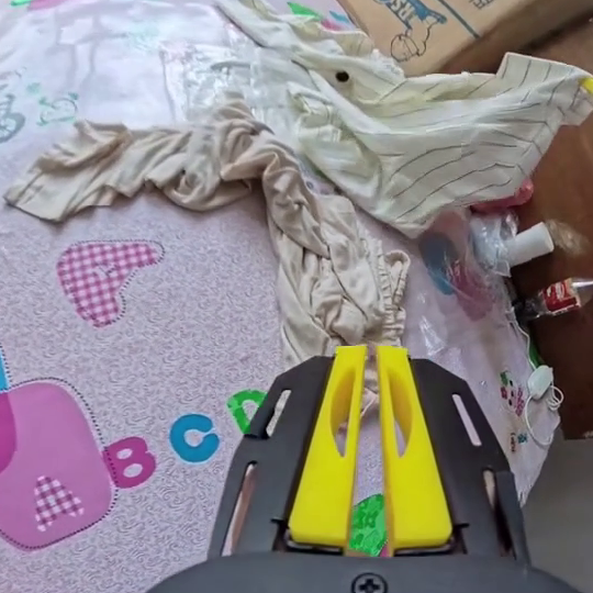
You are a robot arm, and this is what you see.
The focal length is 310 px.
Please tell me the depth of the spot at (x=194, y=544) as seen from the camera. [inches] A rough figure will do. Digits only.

8

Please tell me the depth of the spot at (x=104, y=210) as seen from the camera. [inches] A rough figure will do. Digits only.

11

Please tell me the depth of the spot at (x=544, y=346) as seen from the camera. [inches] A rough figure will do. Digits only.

25

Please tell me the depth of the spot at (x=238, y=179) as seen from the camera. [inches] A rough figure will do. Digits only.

14

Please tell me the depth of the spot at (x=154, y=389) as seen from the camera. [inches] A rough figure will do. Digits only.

10

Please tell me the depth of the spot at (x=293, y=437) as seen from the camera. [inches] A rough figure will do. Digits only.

3

